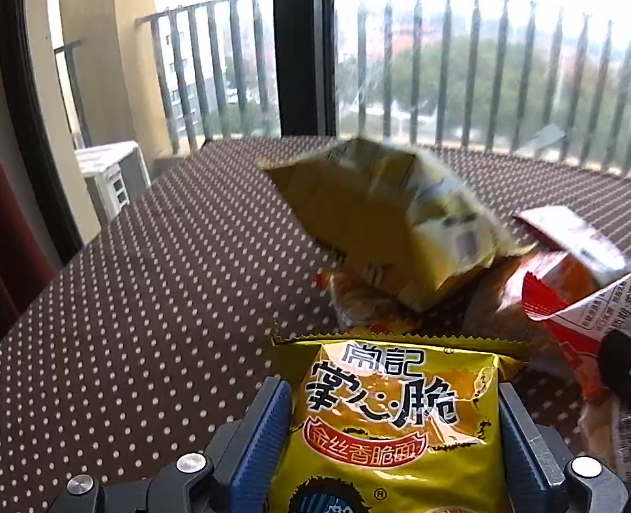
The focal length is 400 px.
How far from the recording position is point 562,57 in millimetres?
542

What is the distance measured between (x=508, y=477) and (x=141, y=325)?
0.259 m

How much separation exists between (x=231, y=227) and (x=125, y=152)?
4.146 feet

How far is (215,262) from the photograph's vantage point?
1.061 feet

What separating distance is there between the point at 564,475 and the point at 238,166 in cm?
46.3

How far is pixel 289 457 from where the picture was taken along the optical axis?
0.094 metres

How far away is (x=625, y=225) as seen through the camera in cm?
33.3

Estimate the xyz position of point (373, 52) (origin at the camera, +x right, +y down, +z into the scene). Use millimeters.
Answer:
(88, -360, 636)

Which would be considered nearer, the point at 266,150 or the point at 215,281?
the point at 215,281

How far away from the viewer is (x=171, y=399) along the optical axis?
0.219m

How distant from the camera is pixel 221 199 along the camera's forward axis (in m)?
0.409

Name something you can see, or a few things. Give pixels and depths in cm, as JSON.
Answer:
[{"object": "tablecloth", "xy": [135, 351], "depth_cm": 25.2}, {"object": "noodle packet", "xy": [393, 455], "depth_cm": 8.9}]

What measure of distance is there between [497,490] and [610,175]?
20.74 inches

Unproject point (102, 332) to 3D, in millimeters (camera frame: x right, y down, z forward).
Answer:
(-165, 54, 271)

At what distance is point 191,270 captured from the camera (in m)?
0.318

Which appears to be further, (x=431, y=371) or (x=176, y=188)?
(x=176, y=188)

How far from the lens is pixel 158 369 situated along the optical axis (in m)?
0.239

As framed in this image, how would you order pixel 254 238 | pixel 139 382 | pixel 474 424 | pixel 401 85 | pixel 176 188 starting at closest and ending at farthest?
pixel 474 424 < pixel 139 382 < pixel 254 238 < pixel 176 188 < pixel 401 85
